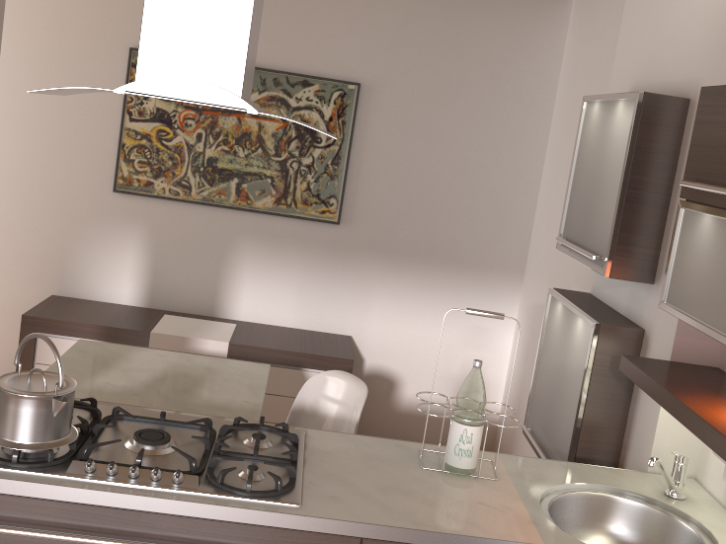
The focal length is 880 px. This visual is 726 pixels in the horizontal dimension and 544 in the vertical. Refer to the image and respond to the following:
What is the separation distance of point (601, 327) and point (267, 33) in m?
2.76

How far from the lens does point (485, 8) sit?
480 centimetres

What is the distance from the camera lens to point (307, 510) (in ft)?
6.84

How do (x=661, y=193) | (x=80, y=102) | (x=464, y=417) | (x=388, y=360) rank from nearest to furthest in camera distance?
1. (x=464, y=417)
2. (x=661, y=193)
3. (x=80, y=102)
4. (x=388, y=360)

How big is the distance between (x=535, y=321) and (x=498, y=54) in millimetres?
1494

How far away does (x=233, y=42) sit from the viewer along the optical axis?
2.01 meters

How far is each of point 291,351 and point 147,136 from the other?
1454mm

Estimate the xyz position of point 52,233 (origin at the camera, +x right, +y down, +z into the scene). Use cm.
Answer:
(-174, -22, 491)

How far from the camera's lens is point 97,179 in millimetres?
4870

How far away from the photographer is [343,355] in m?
4.60

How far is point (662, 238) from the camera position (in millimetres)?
2802

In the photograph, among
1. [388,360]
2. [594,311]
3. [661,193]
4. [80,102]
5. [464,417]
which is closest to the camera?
[464,417]

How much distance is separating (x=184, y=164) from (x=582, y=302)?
2.55 m

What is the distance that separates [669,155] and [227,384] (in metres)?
1.80

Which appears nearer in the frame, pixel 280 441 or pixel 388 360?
pixel 280 441

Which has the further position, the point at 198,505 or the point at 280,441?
the point at 280,441

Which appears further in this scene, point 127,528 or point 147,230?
point 147,230

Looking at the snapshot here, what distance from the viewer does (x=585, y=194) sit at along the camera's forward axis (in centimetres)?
314

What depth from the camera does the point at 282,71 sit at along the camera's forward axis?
4.79 meters

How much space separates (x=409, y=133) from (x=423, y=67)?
0.37m

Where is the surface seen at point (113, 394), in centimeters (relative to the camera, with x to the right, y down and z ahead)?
(-87, 43, 308)

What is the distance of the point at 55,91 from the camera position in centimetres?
206

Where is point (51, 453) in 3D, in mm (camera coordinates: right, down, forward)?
(-735, 428, 2092)
